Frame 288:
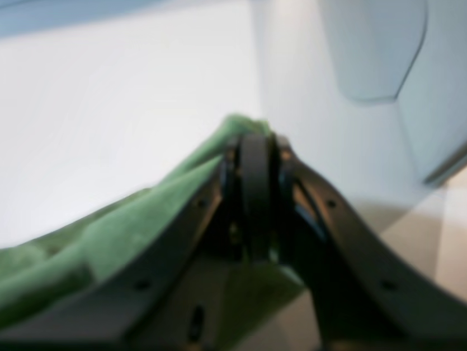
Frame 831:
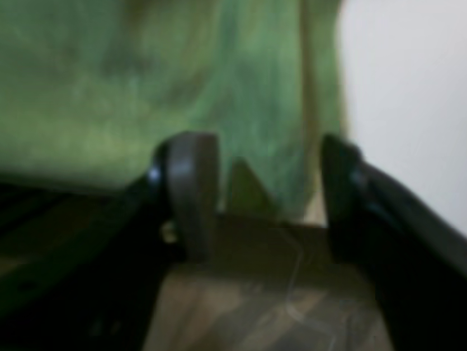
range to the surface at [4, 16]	13 centimetres
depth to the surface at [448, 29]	13 centimetres
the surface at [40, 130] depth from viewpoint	14 centimetres
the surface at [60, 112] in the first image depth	38 centimetres
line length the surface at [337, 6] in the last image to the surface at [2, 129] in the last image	15 centimetres
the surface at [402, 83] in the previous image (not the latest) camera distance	30 centimetres
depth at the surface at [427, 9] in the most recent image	13 centimetres
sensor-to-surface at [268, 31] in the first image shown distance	38 centimetres
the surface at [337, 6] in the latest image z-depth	13 centimetres
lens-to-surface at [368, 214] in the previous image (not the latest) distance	28 centimetres
